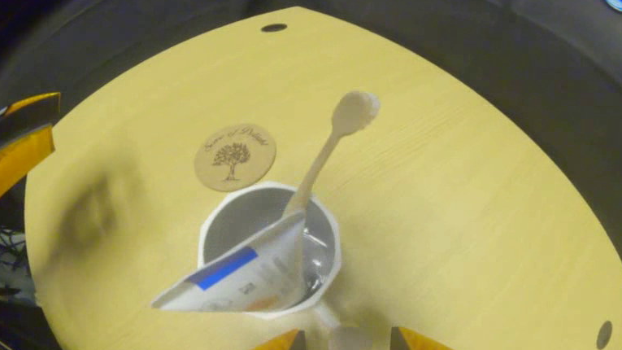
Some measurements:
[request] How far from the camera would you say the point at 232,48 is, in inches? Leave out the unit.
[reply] 17.0
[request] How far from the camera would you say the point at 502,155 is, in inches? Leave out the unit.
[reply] 10.9
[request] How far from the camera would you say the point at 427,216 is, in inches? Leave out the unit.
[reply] 9.3
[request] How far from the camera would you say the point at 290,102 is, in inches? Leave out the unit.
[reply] 13.0
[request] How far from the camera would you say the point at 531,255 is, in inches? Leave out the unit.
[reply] 7.8
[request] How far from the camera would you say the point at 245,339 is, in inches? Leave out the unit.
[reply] 7.1
